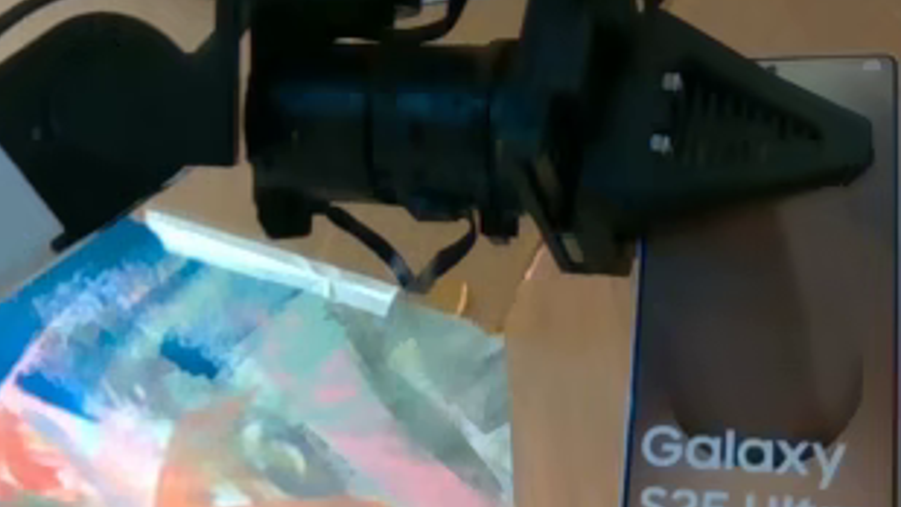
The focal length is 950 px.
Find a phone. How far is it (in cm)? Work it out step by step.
Position in the image: (765, 438)
Endpoints: (636, 305), (898, 315)
Span in the image = sqrt((898 - 636)^2 + (315 - 305)^2) = 262 px
Physical span: about 7.6 cm
Depth = focal length * physical span / span in the image = 950 * 7.6 / 262 = 27.6 cm
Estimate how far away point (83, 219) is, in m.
0.30
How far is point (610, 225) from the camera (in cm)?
29.3
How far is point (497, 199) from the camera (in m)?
0.30
